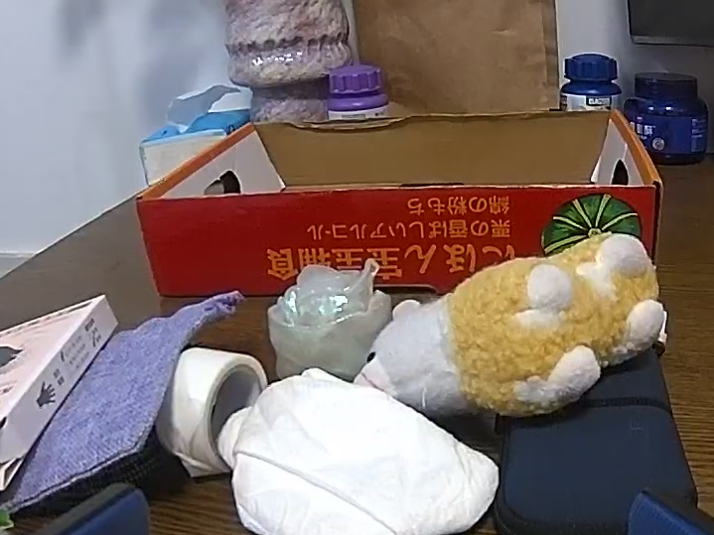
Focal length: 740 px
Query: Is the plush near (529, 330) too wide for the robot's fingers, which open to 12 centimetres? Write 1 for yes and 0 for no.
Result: 0
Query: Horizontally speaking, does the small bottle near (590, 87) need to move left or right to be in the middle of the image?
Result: left
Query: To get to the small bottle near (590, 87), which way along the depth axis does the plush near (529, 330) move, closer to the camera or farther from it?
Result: farther
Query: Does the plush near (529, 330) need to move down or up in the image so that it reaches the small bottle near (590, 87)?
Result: up
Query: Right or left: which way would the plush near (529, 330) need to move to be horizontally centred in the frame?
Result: left
